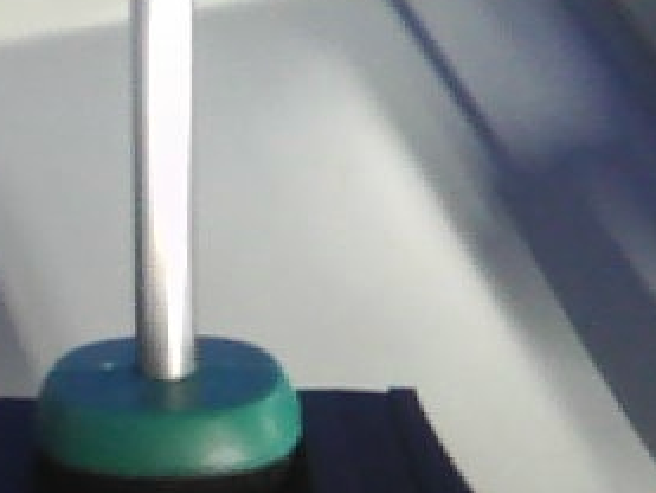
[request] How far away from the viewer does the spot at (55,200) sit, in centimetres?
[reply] approximately 21.6 cm
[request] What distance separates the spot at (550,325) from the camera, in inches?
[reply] approximately 10.5 in
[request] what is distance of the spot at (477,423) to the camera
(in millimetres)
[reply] approximately 245 mm
